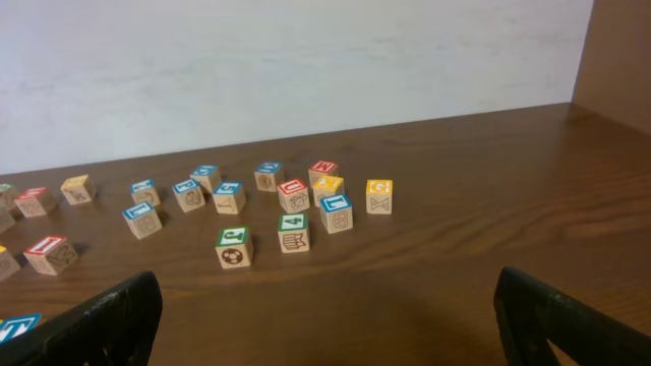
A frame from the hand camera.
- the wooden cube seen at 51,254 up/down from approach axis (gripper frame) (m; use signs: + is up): -0.144
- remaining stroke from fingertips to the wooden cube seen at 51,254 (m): 0.209
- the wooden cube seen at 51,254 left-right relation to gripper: left
